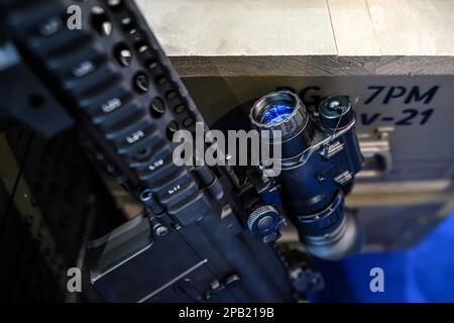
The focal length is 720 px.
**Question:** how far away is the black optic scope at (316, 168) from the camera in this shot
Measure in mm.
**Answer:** I'd estimate 405 mm.

